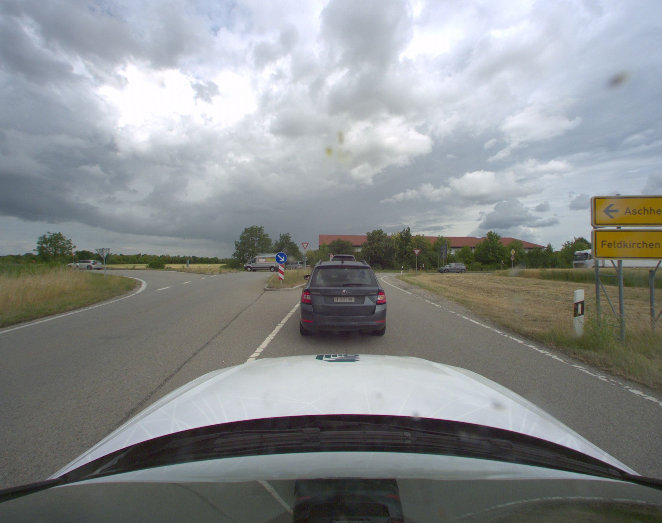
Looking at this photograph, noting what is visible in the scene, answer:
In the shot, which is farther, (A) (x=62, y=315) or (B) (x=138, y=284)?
(B) (x=138, y=284)

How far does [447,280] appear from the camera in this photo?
21523 millimetres

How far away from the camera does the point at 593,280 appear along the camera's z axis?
63.5 ft

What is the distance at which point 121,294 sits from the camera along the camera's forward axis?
473 inches

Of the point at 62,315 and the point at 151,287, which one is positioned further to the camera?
the point at 151,287

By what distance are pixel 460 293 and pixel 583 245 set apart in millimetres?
7301

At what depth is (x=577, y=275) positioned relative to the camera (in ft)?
67.0

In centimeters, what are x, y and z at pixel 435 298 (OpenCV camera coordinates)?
(420, 147, 1056)

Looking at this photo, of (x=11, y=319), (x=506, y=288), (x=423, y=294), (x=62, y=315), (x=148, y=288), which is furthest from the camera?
(x=506, y=288)

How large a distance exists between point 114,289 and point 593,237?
1822 cm

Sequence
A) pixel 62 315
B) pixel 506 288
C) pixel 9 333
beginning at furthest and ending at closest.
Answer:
pixel 506 288 → pixel 62 315 → pixel 9 333

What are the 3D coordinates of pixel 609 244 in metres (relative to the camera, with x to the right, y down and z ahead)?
(5.50, -0.33, 5.13)

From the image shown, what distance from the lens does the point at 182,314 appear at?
7254mm

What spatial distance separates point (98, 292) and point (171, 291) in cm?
377

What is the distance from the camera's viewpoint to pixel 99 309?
326 inches

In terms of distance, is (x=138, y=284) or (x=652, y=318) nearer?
(x=652, y=318)

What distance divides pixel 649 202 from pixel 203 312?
10.5 meters

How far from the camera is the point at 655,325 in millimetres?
6715

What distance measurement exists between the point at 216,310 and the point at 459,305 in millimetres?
7756

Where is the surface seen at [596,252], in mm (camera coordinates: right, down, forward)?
(5283, -188, 5179)

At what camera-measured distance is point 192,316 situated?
7029 mm

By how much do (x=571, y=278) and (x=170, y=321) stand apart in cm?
2704

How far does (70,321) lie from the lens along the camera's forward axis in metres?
6.79
